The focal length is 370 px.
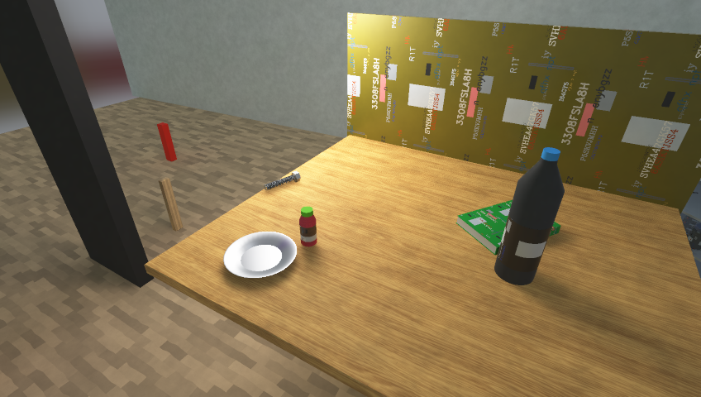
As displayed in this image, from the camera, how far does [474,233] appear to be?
98.3 cm

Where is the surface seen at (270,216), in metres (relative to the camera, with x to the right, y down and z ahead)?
(-0.230, 0.051, 1.068)

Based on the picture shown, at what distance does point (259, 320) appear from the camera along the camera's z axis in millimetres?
749

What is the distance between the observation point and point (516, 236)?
78.7 centimetres

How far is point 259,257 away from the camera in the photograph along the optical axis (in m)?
0.91

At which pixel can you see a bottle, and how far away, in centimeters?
[307, 227], 91.9 centimeters

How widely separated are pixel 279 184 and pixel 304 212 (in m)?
0.33

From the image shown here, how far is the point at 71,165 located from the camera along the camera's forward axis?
5.648 feet

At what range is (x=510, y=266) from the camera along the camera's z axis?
0.82m

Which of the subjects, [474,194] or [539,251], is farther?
[474,194]

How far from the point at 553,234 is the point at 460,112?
1.764ft

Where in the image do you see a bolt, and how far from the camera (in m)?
(283,181), 1.206 m

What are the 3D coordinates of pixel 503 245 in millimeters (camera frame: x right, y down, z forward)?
(342, 104, 828)

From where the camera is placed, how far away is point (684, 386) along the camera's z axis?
63.4 cm

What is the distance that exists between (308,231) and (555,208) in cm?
55.0

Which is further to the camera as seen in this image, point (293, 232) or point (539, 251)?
point (293, 232)

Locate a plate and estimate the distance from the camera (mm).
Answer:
[259, 255], 915 mm

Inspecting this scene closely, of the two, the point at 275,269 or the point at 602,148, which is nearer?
the point at 275,269

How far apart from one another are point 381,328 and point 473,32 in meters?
0.97

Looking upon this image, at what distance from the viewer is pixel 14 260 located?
2.17 m
